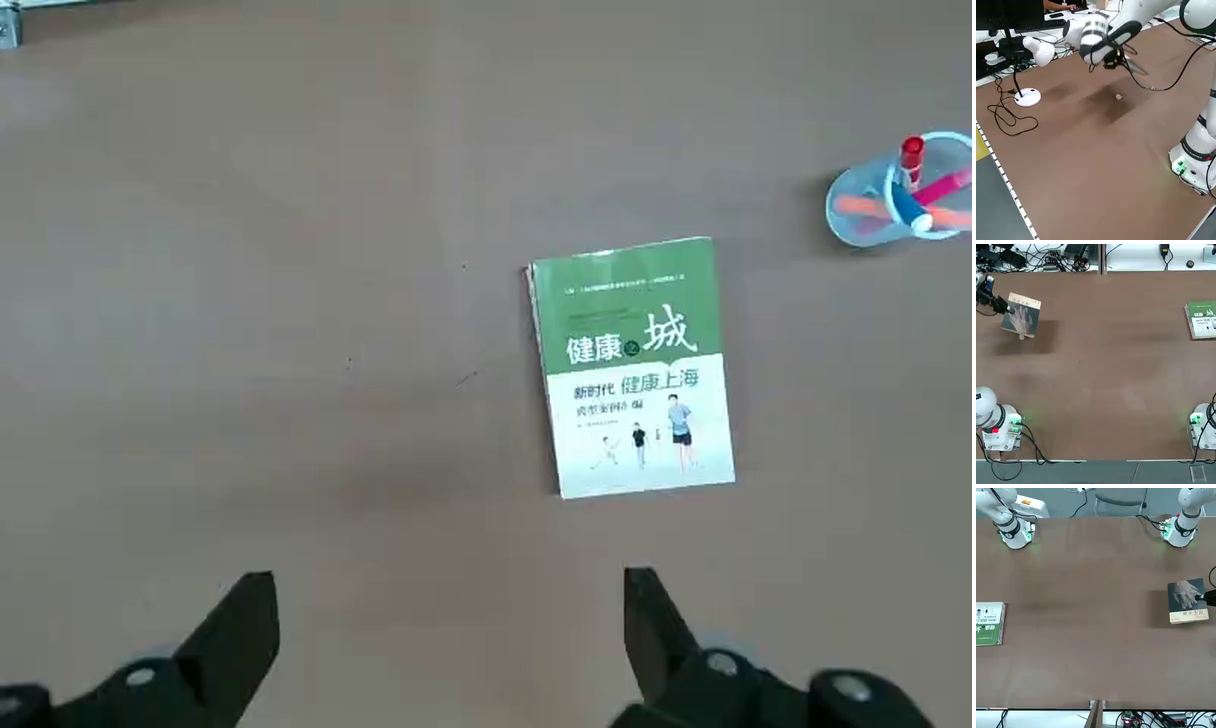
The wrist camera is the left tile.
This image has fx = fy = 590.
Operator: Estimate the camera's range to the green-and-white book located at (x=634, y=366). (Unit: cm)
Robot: The camera is 57.5 cm from the green-and-white book located at (x=634, y=366).
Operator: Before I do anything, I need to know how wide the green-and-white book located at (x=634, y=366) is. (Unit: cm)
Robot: It measures about 17.6 cm.
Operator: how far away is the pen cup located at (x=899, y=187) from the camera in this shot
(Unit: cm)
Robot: That's 52.5 cm.
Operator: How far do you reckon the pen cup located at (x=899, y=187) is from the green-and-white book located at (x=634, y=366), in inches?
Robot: Somewhere around 11.2 in.
